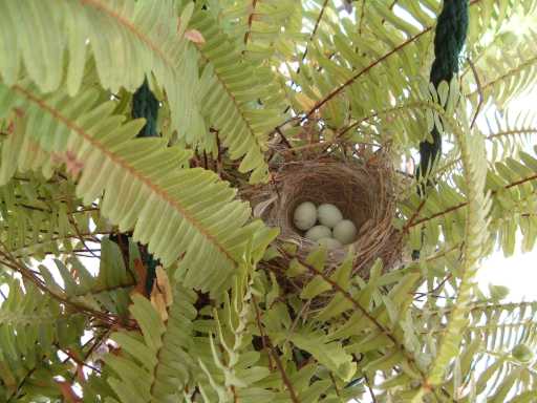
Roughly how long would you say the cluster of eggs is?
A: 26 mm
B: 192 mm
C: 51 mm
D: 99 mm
C

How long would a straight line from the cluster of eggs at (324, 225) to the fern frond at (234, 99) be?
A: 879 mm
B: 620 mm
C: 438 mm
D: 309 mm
D

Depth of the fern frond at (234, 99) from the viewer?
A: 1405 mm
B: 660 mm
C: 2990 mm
B

